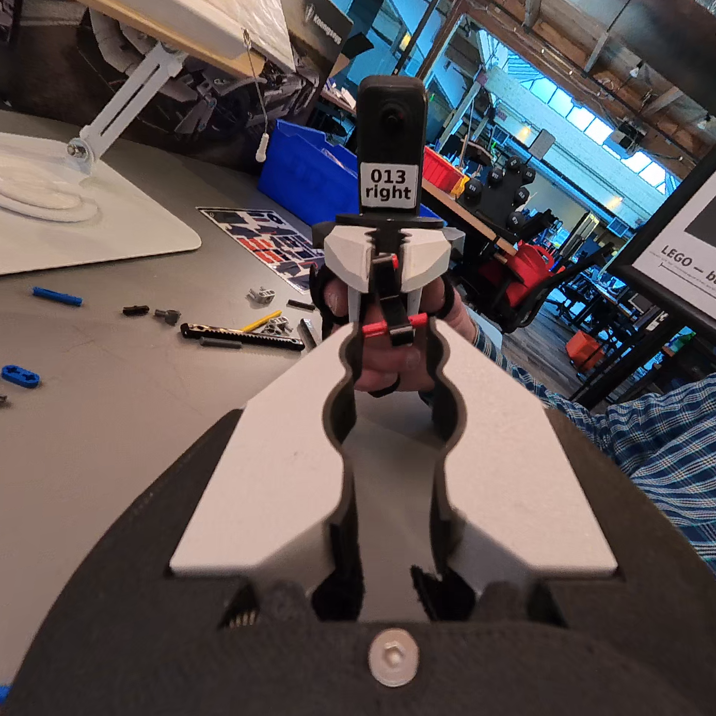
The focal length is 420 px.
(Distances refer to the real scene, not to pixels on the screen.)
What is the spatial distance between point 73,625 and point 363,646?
0.04 meters

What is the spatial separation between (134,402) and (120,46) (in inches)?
16.77

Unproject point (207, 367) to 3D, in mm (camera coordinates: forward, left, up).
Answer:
(304, 103, -8)

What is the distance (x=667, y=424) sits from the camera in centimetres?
33.7

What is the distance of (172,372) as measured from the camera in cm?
28.3

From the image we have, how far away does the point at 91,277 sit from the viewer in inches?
12.40

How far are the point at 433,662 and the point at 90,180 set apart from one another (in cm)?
48.3

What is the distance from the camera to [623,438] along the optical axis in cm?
36.6

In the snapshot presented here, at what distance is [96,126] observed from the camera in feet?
1.28

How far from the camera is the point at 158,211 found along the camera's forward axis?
1.424 ft

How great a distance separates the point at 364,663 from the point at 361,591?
7.87 inches

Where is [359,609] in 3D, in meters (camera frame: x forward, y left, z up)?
(0.216, -0.002, -0.133)

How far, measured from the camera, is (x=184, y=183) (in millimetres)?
533

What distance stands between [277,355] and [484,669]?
1.065 feet

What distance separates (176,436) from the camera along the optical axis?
0.25 m

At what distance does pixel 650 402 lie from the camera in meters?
0.37

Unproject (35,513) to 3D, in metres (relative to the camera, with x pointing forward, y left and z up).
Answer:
(0.184, 0.131, -0.065)
